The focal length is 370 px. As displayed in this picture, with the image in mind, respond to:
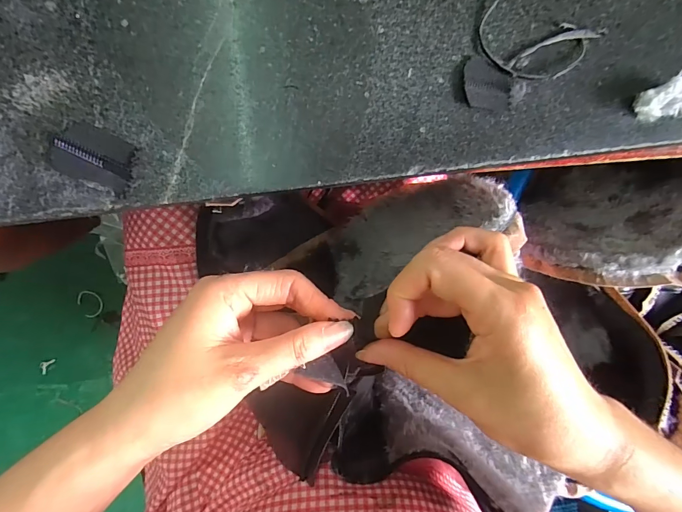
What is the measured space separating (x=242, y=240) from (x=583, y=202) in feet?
1.16

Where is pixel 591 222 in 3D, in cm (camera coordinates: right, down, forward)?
(24.6, -3.2, 36.2)

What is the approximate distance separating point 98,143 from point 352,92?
0.445 ft

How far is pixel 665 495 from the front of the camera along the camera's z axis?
0.551 ft

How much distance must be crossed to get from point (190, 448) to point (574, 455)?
0.28m

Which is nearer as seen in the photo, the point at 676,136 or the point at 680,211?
the point at 676,136

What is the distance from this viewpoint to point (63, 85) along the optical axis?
0.18 metres

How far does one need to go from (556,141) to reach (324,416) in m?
0.22

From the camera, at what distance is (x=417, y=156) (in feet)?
0.69

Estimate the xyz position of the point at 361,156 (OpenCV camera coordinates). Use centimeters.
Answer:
(1.1, -5.6, 20.7)

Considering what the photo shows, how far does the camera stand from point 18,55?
0.18 meters

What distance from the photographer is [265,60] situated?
0.641 feet

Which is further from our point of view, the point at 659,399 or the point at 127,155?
the point at 659,399

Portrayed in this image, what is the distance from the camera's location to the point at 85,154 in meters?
0.19

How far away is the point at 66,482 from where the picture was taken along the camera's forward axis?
155 mm

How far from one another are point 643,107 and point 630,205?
19.1 centimetres

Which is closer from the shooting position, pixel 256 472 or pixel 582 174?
pixel 256 472

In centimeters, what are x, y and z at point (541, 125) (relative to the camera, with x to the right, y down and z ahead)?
(11.8, -7.7, 21.7)

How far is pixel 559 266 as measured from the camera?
33.3 cm

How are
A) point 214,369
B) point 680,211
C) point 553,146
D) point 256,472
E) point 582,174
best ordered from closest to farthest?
point 214,369 → point 553,146 → point 256,472 → point 680,211 → point 582,174

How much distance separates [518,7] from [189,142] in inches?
7.84

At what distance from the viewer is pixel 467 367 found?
0.18 meters

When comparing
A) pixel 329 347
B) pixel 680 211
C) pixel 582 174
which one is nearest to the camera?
pixel 329 347
